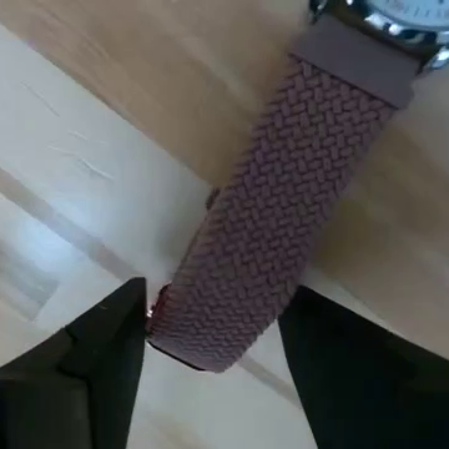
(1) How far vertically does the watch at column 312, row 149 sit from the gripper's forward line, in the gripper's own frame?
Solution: up: 45 mm
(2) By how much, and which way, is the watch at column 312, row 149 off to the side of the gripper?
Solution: right: 11 mm
